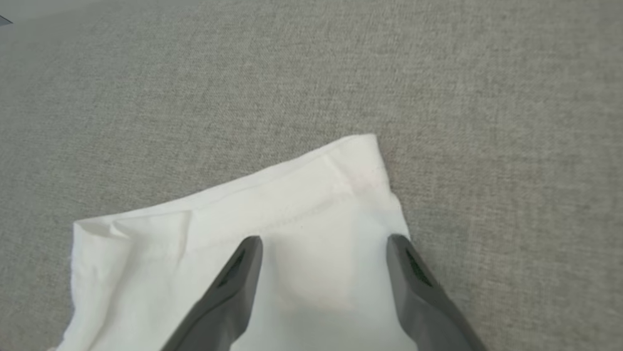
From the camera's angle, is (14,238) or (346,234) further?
(14,238)

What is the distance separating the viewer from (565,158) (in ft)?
0.346

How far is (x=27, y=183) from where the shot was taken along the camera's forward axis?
18.0cm

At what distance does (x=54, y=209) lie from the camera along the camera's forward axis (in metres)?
0.164

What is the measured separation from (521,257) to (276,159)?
0.099 meters

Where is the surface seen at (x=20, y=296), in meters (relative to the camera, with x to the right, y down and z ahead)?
(-0.148, 0.061, 0.150)

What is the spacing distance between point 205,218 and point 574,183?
13.8 cm

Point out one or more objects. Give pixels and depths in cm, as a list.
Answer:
- sleeve (200, 235): 12.8 cm

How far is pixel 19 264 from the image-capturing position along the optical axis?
6.22 inches

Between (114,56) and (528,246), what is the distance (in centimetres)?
24.7

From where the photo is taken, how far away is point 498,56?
0.416 feet

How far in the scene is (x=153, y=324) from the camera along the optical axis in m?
0.117

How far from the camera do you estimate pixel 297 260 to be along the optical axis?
114 mm

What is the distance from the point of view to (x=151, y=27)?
0.203 meters

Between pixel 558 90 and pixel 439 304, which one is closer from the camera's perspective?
pixel 439 304

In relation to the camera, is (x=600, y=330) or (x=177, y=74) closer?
(x=600, y=330)

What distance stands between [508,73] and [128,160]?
182mm

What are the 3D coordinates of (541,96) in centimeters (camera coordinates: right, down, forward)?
(8.8, -3.0, 11.6)
